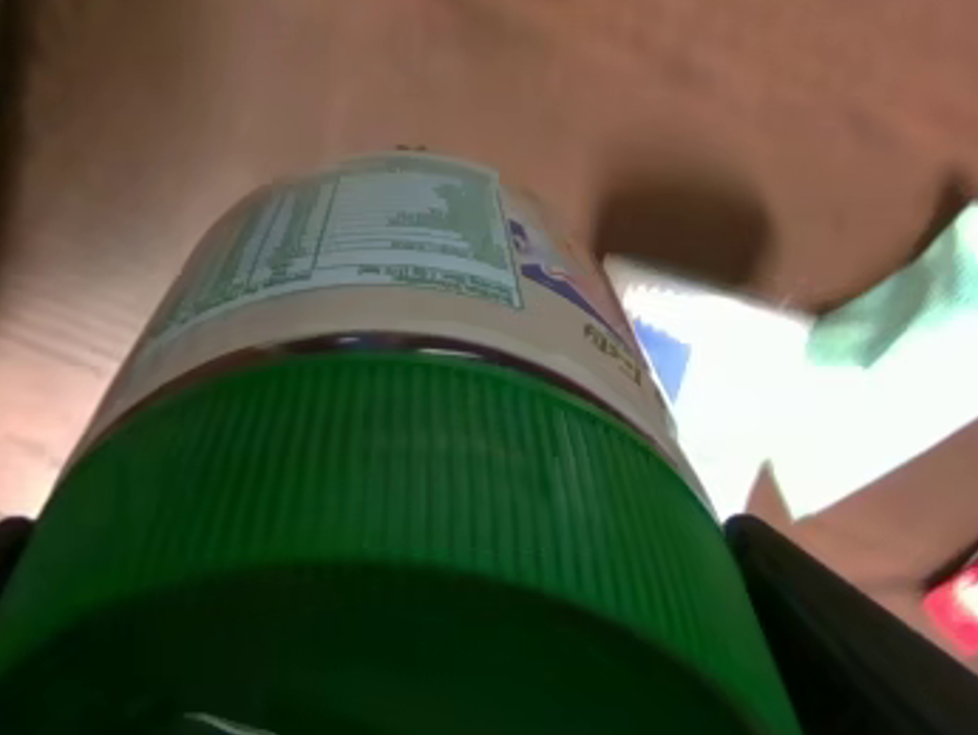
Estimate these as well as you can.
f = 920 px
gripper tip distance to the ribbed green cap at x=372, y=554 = 38 mm.
